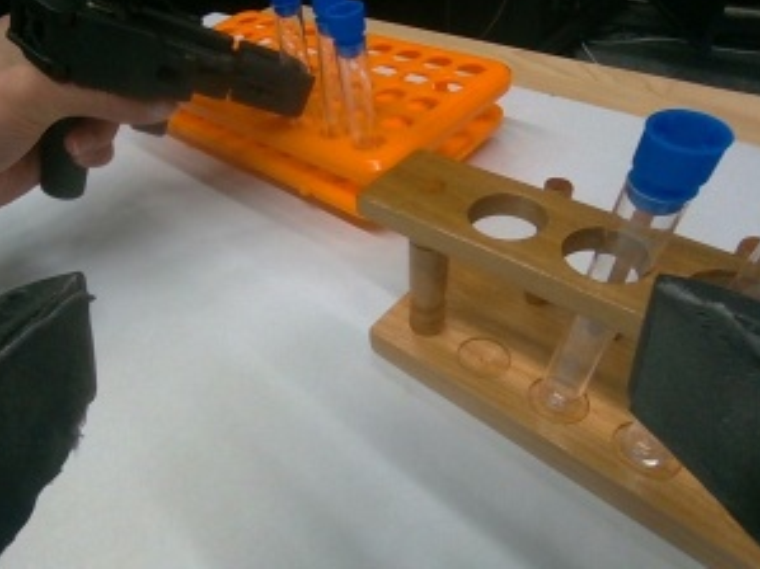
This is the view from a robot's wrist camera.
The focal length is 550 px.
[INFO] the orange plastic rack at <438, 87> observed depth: 31 cm
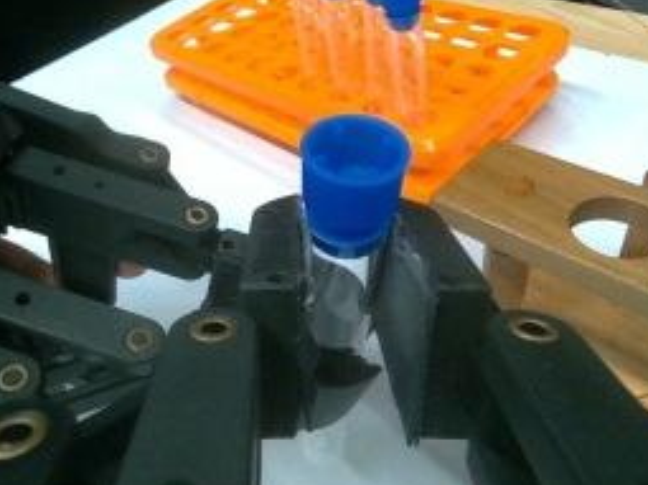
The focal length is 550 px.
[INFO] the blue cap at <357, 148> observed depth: 7 cm
